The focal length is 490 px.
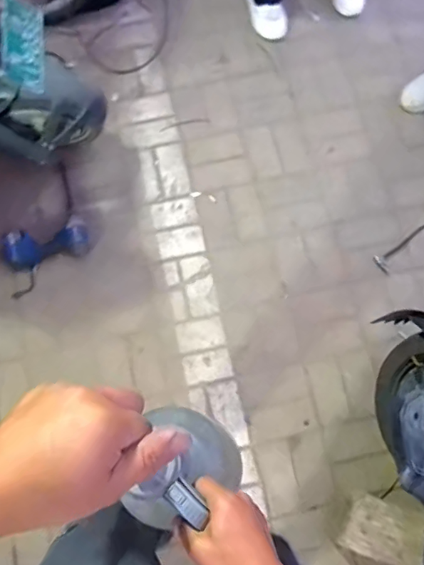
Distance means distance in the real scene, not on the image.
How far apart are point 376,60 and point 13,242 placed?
129.7cm

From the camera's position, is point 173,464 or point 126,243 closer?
point 173,464

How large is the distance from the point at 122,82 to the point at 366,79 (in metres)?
0.801

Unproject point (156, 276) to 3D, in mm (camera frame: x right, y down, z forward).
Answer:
(-167, -18, 1466)

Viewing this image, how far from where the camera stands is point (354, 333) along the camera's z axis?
1.341m

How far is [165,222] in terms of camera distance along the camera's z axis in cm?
151.7

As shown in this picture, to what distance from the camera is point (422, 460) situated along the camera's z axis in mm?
973

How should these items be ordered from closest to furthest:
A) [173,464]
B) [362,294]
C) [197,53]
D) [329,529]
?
[173,464], [329,529], [362,294], [197,53]

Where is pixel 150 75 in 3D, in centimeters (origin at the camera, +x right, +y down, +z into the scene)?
(-20.7, -68.6, 167.4)

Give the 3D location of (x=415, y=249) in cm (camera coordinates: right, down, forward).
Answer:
(61.4, -9.7, 148.0)

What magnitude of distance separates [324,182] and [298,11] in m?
0.632

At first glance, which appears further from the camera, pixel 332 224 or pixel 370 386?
pixel 332 224

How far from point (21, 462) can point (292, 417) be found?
1145mm

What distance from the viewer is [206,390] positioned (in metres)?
1.382

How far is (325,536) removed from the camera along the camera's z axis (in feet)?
4.095

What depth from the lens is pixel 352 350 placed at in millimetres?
1336

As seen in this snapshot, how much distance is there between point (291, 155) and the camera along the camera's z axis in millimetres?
1587

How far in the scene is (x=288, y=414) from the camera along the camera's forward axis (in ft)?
4.363

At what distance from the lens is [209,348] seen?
4.616 ft

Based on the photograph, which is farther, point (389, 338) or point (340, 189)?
point (340, 189)

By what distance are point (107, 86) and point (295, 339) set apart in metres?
1.037

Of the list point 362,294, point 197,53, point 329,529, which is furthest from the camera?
point 197,53

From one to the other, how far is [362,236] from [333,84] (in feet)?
1.776
